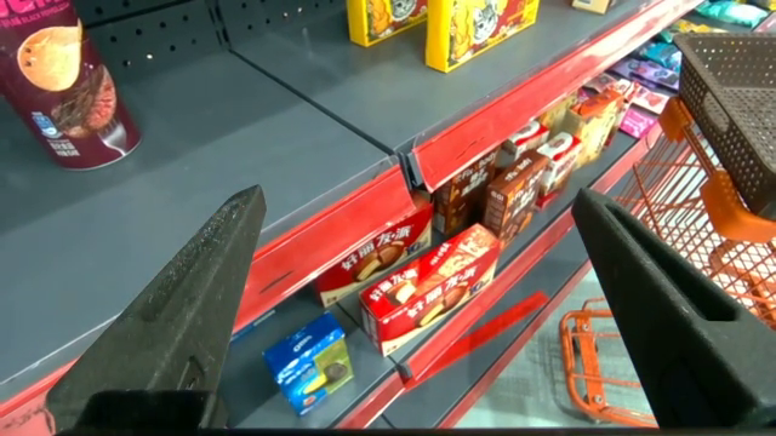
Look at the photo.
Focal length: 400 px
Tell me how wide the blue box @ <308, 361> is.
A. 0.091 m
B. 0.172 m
A
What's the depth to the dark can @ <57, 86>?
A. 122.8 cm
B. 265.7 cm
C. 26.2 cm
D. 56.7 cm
C
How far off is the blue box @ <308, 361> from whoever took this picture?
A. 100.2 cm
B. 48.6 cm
B
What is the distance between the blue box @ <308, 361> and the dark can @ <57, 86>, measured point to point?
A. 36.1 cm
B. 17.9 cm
A
